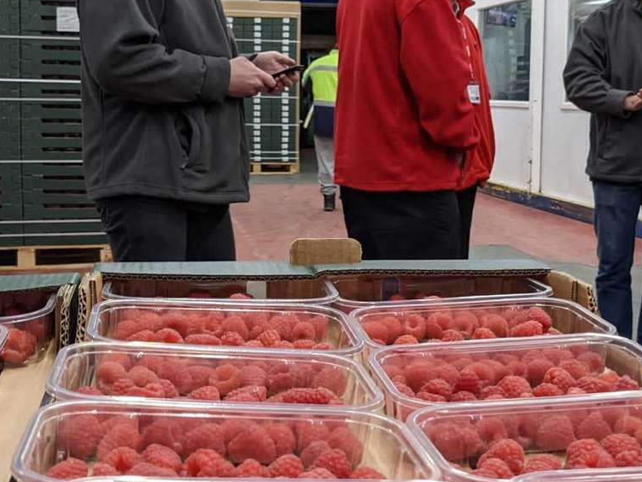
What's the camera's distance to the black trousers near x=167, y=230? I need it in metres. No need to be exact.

Around 3.43 m.

